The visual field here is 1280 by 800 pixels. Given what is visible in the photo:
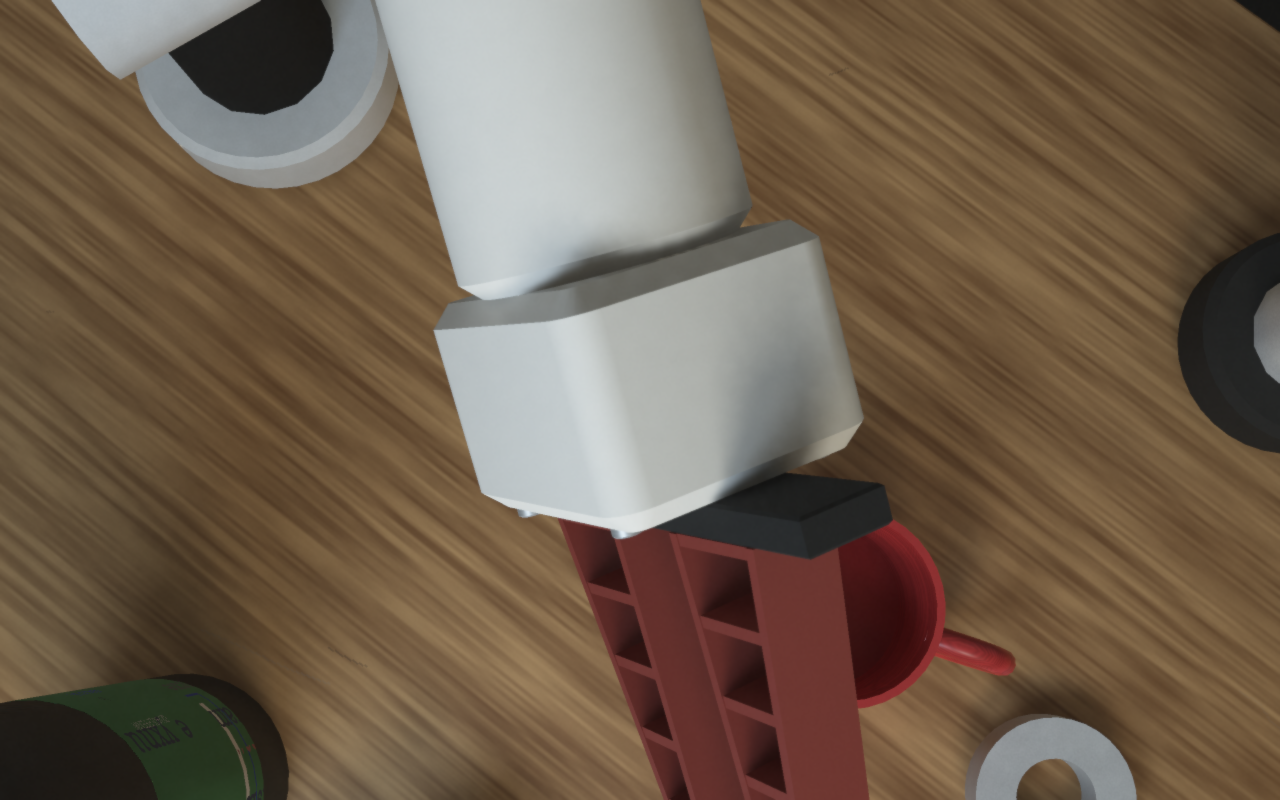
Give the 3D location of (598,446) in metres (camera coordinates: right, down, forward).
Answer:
(-0.006, 0.006, 0.193)

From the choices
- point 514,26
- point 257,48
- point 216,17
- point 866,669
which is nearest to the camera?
point 514,26

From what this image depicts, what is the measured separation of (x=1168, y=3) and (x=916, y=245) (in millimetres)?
160

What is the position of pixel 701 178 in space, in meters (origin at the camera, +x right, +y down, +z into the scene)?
(0.009, -0.032, 0.202)

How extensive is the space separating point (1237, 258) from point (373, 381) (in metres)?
0.364

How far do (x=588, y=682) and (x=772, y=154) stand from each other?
9.48 inches

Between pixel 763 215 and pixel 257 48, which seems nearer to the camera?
pixel 257 48

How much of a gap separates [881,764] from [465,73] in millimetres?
450

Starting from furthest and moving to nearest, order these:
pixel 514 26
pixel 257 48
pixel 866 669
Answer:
pixel 866 669 > pixel 257 48 > pixel 514 26

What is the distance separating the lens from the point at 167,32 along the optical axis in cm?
46.2

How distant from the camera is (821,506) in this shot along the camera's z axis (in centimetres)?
18.6

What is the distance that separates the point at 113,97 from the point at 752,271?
50.0 centimetres

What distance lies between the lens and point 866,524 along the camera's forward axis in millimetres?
188

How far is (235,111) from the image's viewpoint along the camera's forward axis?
0.583m

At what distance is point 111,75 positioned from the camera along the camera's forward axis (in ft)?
2.040

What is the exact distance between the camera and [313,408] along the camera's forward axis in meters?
0.602

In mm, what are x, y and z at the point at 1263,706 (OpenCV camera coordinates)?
(259, 127, 586)

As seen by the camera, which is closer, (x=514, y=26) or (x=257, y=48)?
(x=514, y=26)

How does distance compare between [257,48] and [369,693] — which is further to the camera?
[369,693]

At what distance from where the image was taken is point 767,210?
614 mm

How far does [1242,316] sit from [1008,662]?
0.176 metres

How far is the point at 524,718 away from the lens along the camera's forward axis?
1.916 feet

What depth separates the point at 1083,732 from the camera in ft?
1.855
